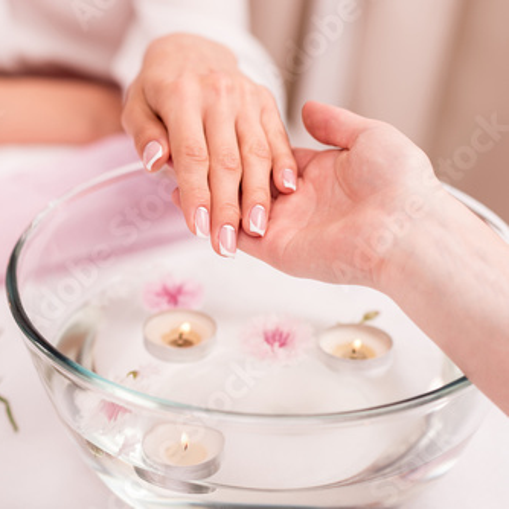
Ranking the surface at (11, 366) and the floating candle at (183, 450) by distance from the camera, which comes out farther?
(A) the surface at (11, 366)
(B) the floating candle at (183, 450)

A

Check whether the distance from the camera to the surface at (279, 197) is below 37 centimetres.
(A) Yes
(B) No

B

Along the viewing direction, how far away is the surface at (288, 243)?
(A) 67.4 centimetres
(B) 143.5 centimetres

A

Given 150 centimetres, is the surface at (494, 188) nearer the camera than that?
(A) Yes
(B) No

A

The floating candle at (183, 450) and the surface at (11, 366): distance?
(A) 8.4 centimetres
(B) 18.2 centimetres
(C) 3.9 centimetres

B

How far apart, point to point, are the surface at (288, 243) and the surface at (279, 197)?
(A) 4.8 centimetres
(B) 10.1 centimetres

A

